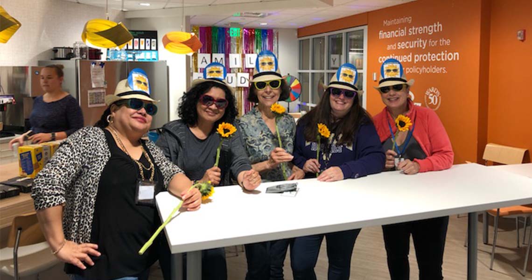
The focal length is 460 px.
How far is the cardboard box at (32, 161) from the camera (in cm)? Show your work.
Edges: (32, 144), (32, 177)
Real span ~ 22.4 cm
Apparent span = 177 - 144 = 33 px
Distance from the camera = focal length * real span / apparent span = 460 * 22.4 / 33 = 312.2 cm
